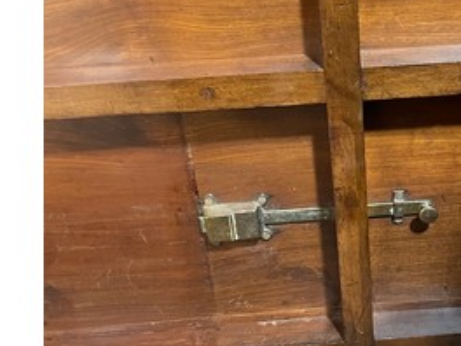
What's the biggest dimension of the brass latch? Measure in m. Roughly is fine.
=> about 0.3 meters
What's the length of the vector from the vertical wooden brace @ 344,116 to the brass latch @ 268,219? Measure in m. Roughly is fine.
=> about 0.2 meters
